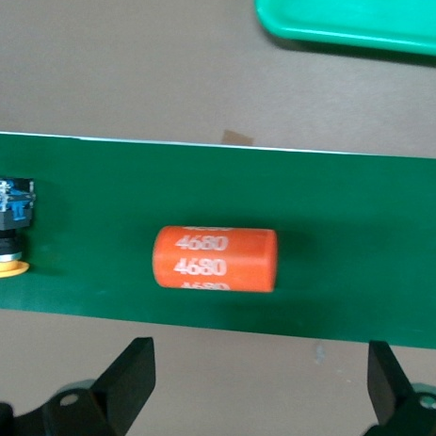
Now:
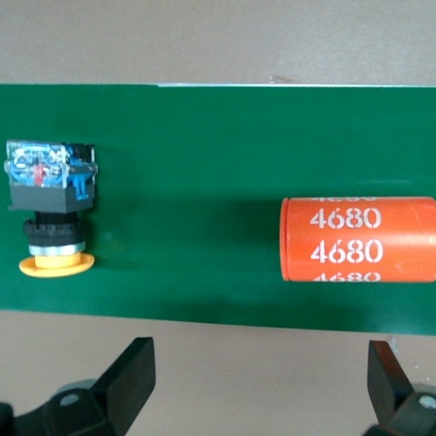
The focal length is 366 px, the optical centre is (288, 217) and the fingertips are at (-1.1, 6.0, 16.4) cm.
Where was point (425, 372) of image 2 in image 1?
[345, 374]
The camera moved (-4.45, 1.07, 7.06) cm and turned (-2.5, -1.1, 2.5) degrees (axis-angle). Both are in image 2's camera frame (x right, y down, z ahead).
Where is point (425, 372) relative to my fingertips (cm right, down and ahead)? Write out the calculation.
In image 1: (345, 374)
Lens distortion: small
Without the rotation = (345, 374) rotated by (2.5, 1.1, -2.5) degrees = (358, 353)
Shift in x = 358 − 425 = -67 px
Pixels from centre = 358 − 288 = 70 px
Depth = (focal length × move right − pixels from centre × move ahead) / shift = (366 × (-4.45) − 70 × 7.06) / (-67) = (-1628.7 − 494.2) / (-67) = -2122.9 / (-67) = 31.7 cm
Right of the camera ≈ 11.9 cm
Down from the camera ≈ 13.6 cm
Offset = (right, down, depth) − fingertips = (11.9, 13.6, 31.7) − (-1.1, 6.0, 16.4) = (13.0, 7.6, 15.3) cm
Between the fingers? no
